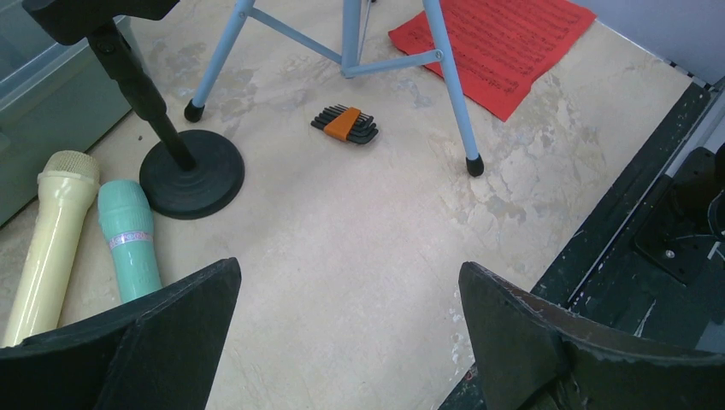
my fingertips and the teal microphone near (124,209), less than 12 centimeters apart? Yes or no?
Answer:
No
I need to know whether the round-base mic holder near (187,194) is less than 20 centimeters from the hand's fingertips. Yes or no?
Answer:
No
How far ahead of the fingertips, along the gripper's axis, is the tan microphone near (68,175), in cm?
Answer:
The tan microphone near (68,175): 17.7 centimeters.
